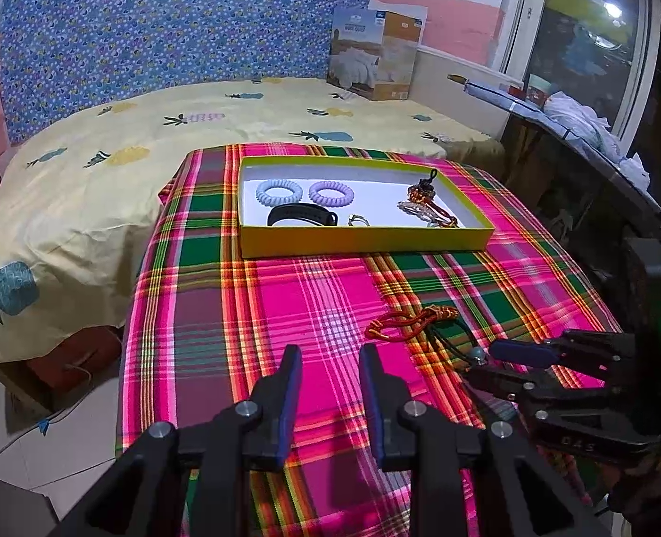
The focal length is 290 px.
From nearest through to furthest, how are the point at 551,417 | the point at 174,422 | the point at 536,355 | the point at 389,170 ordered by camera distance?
1. the point at 551,417
2. the point at 174,422
3. the point at 536,355
4. the point at 389,170

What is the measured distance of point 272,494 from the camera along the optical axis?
0.385ft

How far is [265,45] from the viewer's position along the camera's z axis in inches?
43.97

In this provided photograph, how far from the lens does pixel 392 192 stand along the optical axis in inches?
14.76

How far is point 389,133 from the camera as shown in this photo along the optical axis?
85.5 cm

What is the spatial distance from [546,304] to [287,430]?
13.03 inches

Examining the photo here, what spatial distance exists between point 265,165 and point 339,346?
244 millimetres

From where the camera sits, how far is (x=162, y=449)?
5.4cm

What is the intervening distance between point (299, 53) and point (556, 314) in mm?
1635

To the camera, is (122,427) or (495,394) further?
(495,394)

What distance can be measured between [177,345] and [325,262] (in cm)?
14.2

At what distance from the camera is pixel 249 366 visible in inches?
6.83

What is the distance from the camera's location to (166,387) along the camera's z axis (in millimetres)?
148

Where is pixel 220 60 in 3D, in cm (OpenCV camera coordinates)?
(-51.7, -99.0, 104.1)

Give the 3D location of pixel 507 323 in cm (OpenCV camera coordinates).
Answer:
(17.0, 5.2, 23.9)

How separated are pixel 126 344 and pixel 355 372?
16.3 cm

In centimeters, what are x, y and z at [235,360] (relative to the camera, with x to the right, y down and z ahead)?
(-6.1, 5.9, 17.4)

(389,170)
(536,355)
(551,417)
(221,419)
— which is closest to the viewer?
(221,419)

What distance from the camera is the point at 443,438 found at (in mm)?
60

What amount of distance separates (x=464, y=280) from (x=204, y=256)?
0.813 ft

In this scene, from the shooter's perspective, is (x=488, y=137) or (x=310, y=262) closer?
(x=310, y=262)

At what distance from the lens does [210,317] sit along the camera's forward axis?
192 mm

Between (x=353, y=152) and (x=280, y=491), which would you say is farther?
(x=353, y=152)
